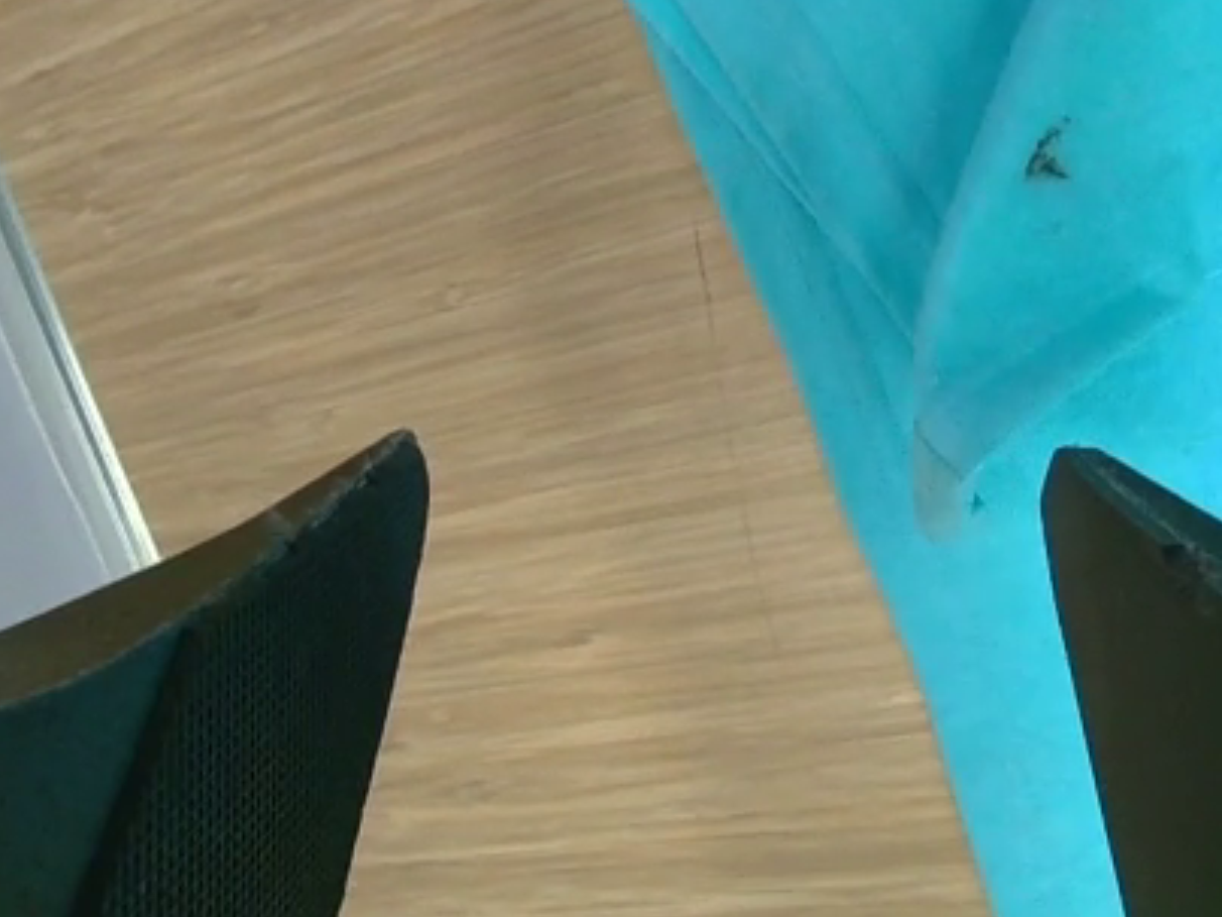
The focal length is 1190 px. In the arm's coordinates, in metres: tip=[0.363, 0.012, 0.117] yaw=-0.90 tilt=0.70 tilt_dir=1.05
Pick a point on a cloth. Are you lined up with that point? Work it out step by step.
Cloth: pixel (1196, 62)
Where the gripper would land, going straight down: (896, 295)
Offset right in the picture ≈ 0.056 m
Offset up in the picture ≈ 0.048 m
Picture right, in the arm's axes = (cos(yaw), sin(yaw)) = (cos(-0.90), sin(-0.90)) = (0.622, -0.783)
Picture up, in the arm's axes = (-sin(yaw), cos(yaw)) = (0.783, 0.622)
Move = offset right × picture right + offset up × picture up = 0.056 × (0.622, -0.783) + 0.048 × (0.783, 0.622) = (0.072, -0.014) m
Target = tip + move = (0.363, 0.012) + (0.072, -0.014) = (0.435, -0.002) m
Length of the move = √(0.072² + (-0.014)²) = 0.073 m
Lined up (within 0.02 m)? 0.073 ≥ 0.02, so no
